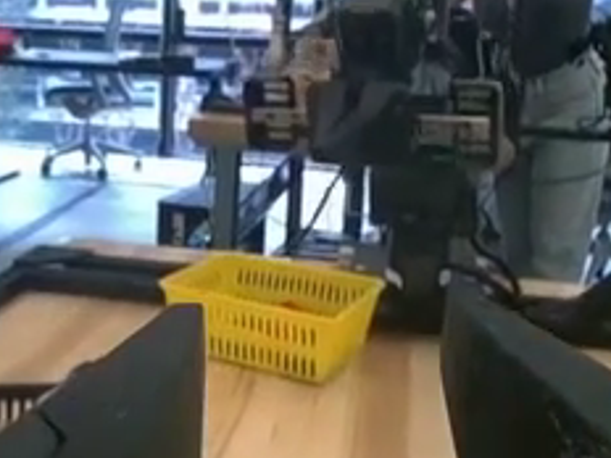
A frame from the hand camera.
Q: How long is the yellow bin, measured along its longest visible side?
A: 0.171 m
Q: What's the range from the camera to the yellow bin?
A: 0.630 m
